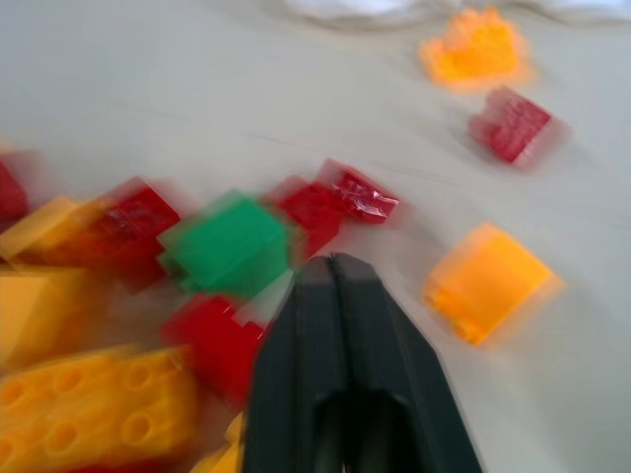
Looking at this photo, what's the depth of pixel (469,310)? 14.3cm
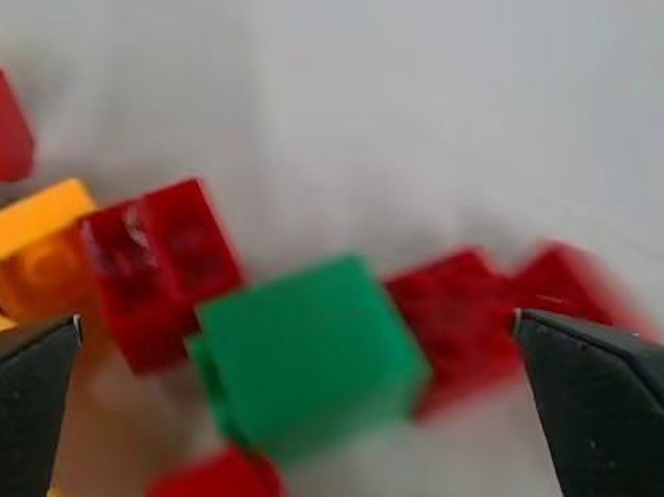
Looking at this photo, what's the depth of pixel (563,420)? 9.2cm
